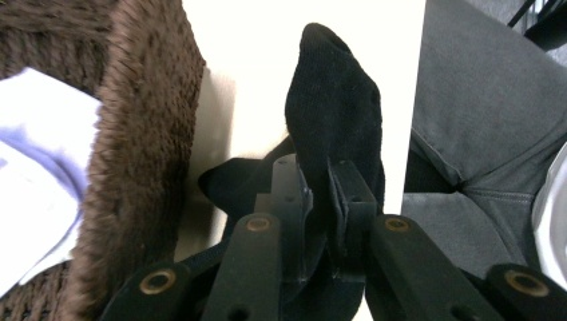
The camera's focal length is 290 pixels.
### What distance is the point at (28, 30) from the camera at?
The depth is 0.187 meters.

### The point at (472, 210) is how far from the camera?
I'd estimate 0.378 meters.

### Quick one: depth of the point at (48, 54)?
Roughly 0.195 meters from the viewpoint.

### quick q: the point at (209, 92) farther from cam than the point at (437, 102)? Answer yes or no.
no

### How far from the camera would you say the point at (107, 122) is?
The point at (107, 122) sits about 0.092 meters away.

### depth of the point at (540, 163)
0.352 meters.

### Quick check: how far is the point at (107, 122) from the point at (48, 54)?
It comes to 0.158 meters.

